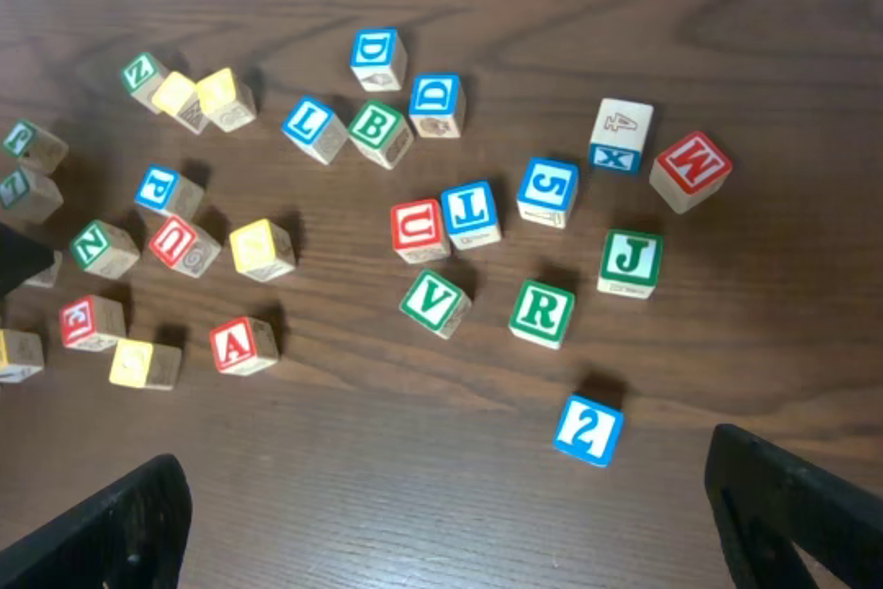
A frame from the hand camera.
Sliding the green cube at pixel <628, 270> toward the yellow block at pixel <131, 360>? Push it left or right, as the camera sees it?
[A] right
[B] left
-> [B]
If a person described the green cube at pixel <628, 270> as being to the left of the yellow block at pixel <131, 360> here, did they make an error?
[A] yes
[B] no
-> [A]
Taking image rows numbered from the top, is the row of the yellow block at pixel <131, 360> minus the row of the green cube at pixel <628, 270> negative or positive?
[A] negative
[B] positive
-> [B]
